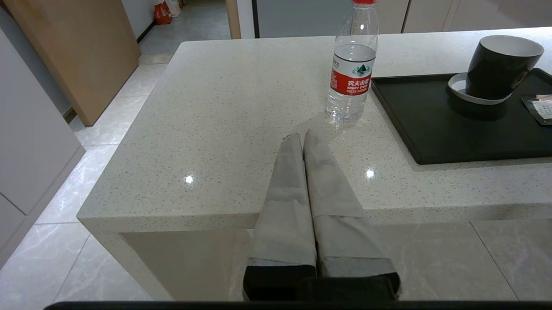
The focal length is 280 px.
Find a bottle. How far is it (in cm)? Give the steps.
Location: (351, 64)
Edge pixels: (332, 60), (373, 66)
Span in pixels = sqrt((373 - 332)^2 + (66 - 60)^2) = 41 px
Real span: about 6.2 cm
Distance from the camera = focal length * real span / span in pixels = 280 * 6.2 / 41 = 42.3 cm
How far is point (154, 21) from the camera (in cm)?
409.8
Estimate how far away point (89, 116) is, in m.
2.140
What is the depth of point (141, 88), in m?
2.635
